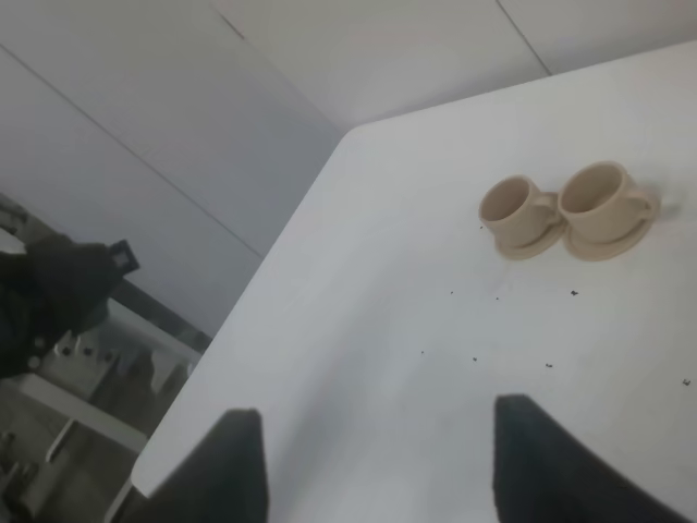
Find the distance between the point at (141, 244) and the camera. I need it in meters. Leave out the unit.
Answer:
2.11
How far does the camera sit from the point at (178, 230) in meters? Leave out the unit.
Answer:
2.00
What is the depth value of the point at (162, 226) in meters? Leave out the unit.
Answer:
2.01
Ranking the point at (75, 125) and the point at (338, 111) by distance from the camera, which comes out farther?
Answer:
point at (75, 125)
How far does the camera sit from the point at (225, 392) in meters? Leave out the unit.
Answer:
0.83
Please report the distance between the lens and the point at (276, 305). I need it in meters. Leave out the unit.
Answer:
0.88
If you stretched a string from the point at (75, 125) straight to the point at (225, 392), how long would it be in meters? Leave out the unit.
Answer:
1.22
